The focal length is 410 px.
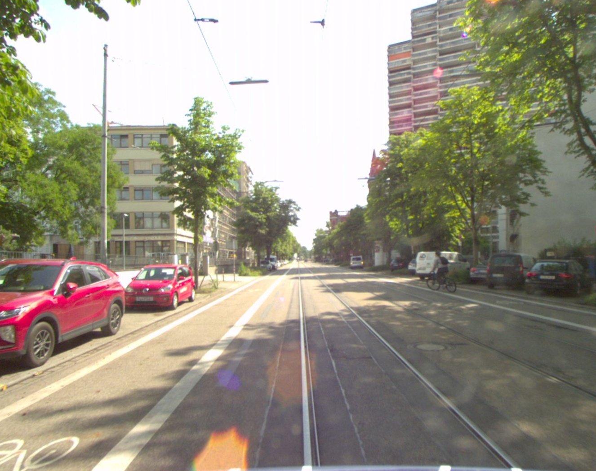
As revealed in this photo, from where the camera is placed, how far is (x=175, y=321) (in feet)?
38.8

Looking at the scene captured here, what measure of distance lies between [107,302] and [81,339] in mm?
1163

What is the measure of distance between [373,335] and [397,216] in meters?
35.4

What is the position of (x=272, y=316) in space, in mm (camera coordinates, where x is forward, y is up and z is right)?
(11894, -2381, -725)

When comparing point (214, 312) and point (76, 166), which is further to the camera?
point (76, 166)

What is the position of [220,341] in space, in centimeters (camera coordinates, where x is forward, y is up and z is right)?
(840, -221, -159)

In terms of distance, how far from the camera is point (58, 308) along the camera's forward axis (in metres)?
6.83

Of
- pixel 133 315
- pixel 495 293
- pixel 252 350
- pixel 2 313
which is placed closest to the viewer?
pixel 2 313

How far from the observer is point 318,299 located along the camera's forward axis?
16.3m

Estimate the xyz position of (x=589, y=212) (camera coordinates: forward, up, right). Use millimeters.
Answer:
(30830, 1734, 22284)

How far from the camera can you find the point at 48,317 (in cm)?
648

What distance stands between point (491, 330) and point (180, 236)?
190ft

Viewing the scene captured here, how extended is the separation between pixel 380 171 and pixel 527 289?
86.6 feet

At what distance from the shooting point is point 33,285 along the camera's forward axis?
26.2 feet

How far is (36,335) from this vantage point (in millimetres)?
6179

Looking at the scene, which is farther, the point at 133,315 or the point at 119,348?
the point at 133,315

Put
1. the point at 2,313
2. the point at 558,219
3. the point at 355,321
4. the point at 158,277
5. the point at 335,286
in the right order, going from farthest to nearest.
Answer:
the point at 558,219 → the point at 335,286 → the point at 158,277 → the point at 355,321 → the point at 2,313

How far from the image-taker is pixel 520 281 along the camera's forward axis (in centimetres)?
1782

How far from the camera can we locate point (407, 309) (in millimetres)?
12677

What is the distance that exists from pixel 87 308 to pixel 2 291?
1.61 m

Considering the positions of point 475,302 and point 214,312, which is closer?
point 214,312

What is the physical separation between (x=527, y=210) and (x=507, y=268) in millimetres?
17334

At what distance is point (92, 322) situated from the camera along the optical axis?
7905 millimetres
